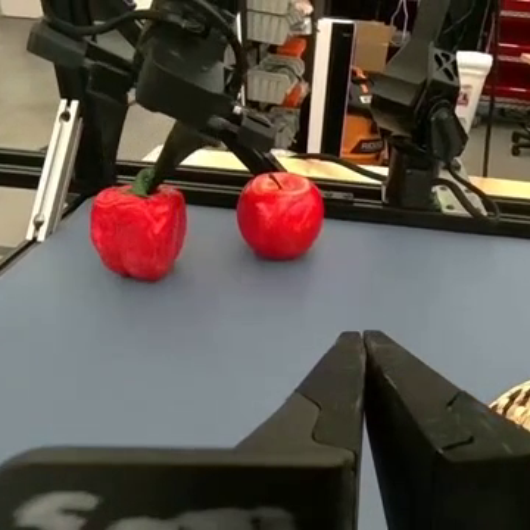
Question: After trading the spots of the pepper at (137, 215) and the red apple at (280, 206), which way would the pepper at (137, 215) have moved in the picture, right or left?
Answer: Right.

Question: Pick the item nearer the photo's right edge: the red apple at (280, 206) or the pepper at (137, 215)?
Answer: The red apple.

